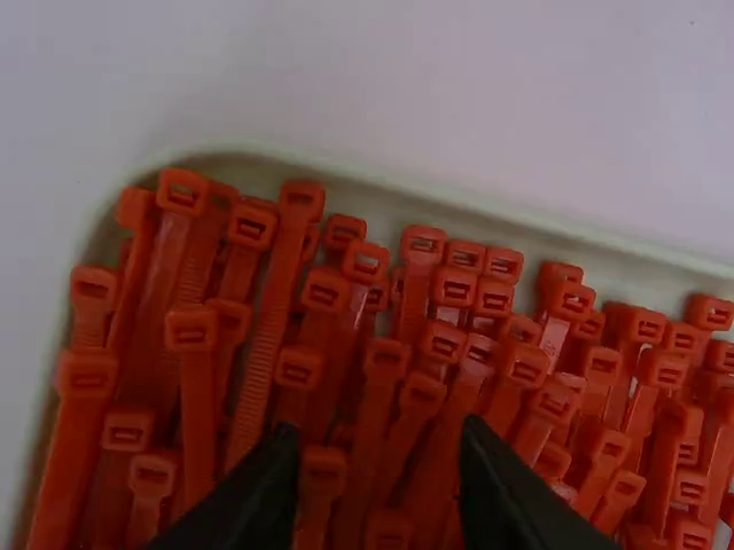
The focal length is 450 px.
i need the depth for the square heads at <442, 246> That's 4 in.
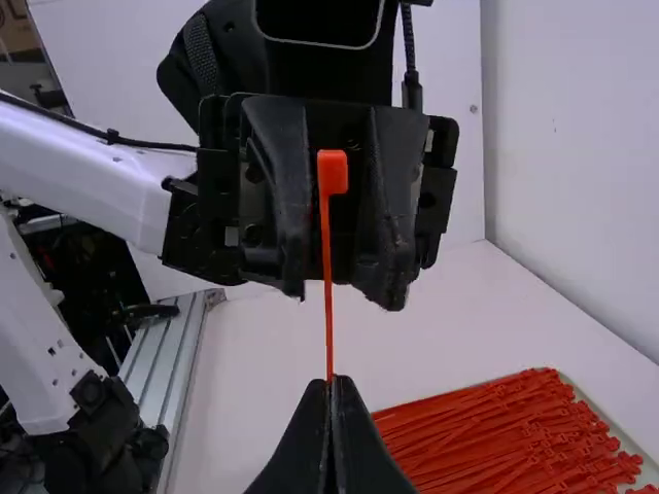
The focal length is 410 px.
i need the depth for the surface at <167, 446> That's 20 in.
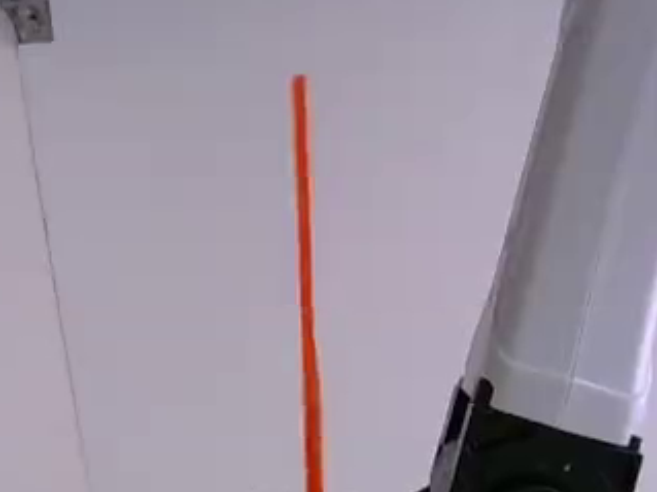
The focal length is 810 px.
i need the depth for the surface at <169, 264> That's 33 in.
